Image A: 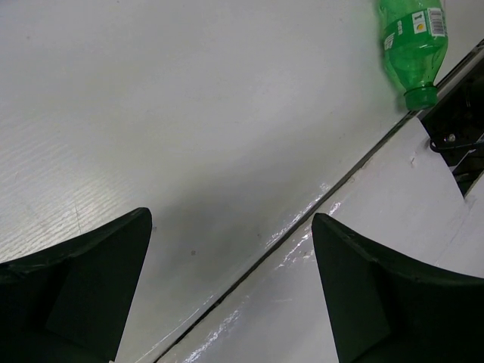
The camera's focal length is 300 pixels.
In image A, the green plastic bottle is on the right.
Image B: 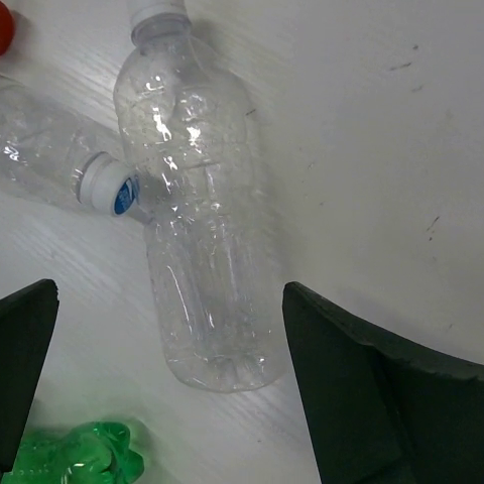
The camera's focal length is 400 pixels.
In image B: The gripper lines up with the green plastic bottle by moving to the left.
